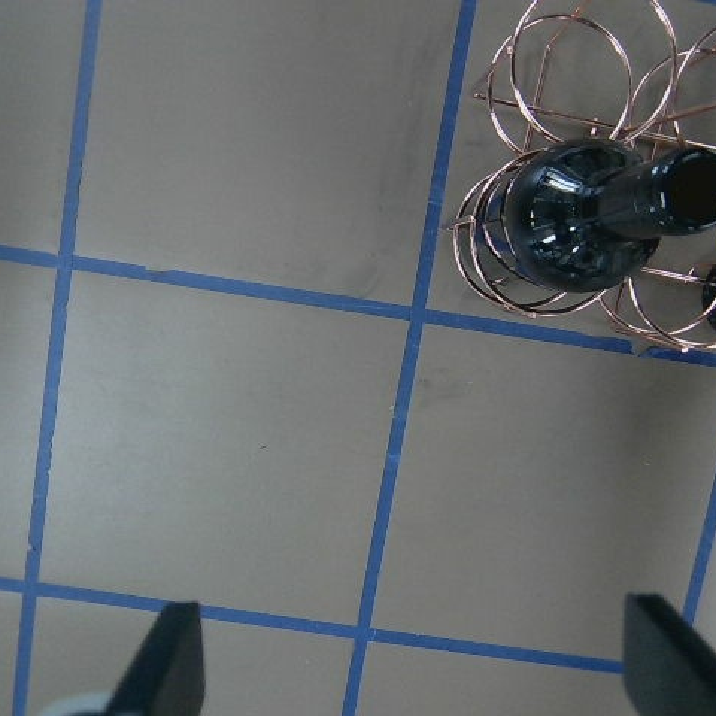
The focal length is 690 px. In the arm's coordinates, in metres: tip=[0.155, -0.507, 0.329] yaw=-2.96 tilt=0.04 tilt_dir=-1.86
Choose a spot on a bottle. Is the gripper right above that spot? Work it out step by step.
Bottle: at (581, 217)
Spot straight below the gripper: (366, 407)
Gap right in the image ≈ 0.090 m
Gap up in the image ≈ 0.107 m
Image right, in the arm's axes = (cos(yaw), sin(yaw)) = (cos(-2.96), sin(-2.96)) = (-0.984, -0.181)
Image up, in the arm's axes = (-sin(yaw), cos(yaw)) = (0.181, -0.984)
Move = gap right × image right + gap up × image up = 0.090 × (-0.984, -0.181) + 0.107 × (0.181, -0.984) = (-0.069, -0.122) m
Target = tip + move = (0.155, -0.507) + (-0.069, -0.122) = (0.086, -0.629) m
Distance to move = √((-0.069)² + (-0.122)²) = 0.140 m
Lined up (within 0.02 m)? 0.140 ≥ 0.02, so no
